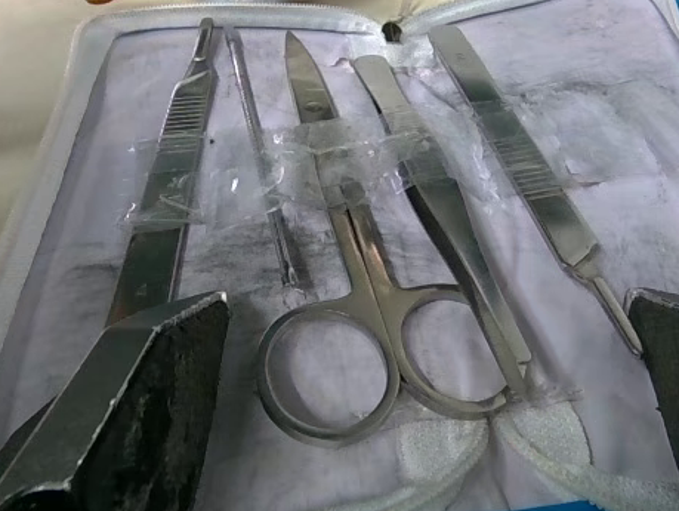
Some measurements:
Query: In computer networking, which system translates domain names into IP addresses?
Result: DNS (Domain Name System)
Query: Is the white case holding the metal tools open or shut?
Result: Open
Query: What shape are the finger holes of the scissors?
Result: Rounded loops
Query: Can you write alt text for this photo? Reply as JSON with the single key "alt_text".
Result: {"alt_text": "Scissors, tweezers and other slim metal tools taped inside an open white case, with dark gripper jaws at the lower edges"}
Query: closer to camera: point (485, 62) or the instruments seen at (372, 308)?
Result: The instruments seen at (372, 308).
